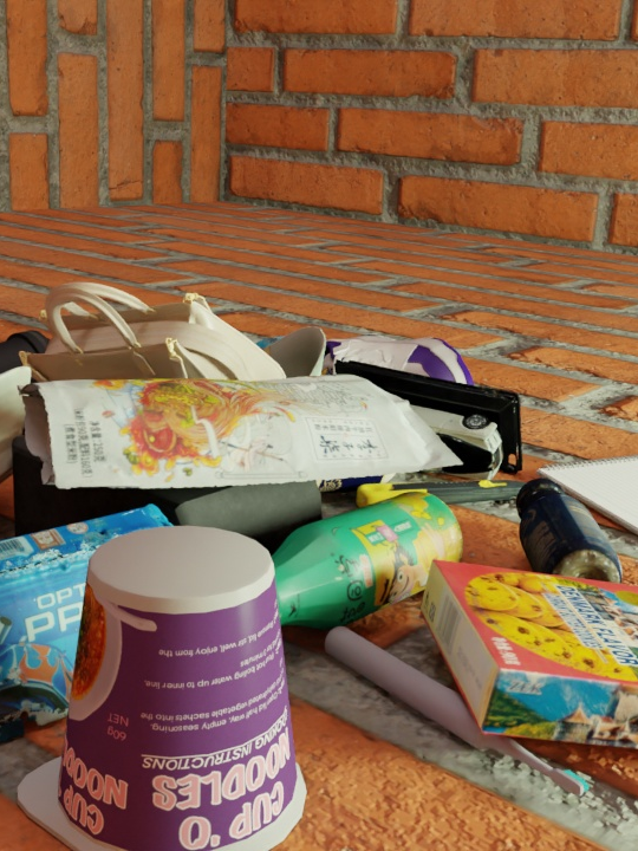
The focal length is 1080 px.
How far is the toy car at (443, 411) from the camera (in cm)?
101.0
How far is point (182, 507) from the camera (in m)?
0.747
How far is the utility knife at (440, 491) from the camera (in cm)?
93.1
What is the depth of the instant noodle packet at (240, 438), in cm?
72.0
